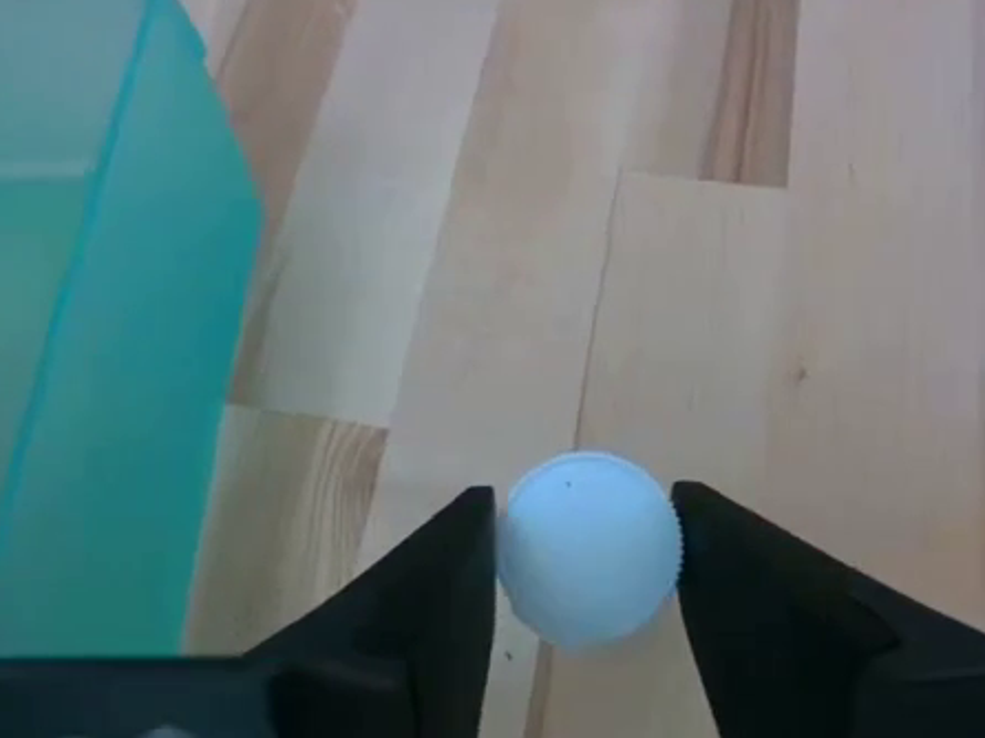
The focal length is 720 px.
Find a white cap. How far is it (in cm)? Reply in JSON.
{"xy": [588, 526], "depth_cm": 10.4}
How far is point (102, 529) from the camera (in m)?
0.130
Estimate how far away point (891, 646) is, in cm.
5.9
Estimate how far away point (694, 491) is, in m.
0.101
